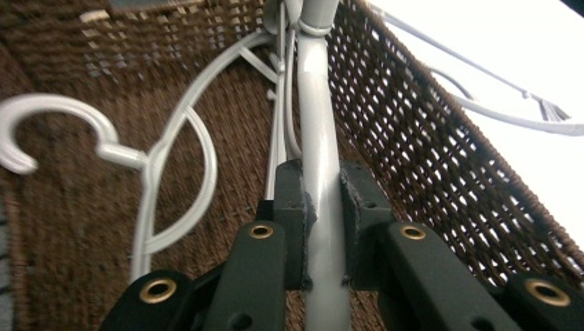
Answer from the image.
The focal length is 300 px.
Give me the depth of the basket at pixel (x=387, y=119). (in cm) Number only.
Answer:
25.0
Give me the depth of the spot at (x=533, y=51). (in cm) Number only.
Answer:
46.7
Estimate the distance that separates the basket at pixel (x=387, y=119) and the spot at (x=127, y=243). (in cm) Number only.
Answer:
22.9
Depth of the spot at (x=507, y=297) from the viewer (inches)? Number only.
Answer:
2.3
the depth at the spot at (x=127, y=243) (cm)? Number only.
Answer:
22.7
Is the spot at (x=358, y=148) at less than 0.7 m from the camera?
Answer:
Yes.
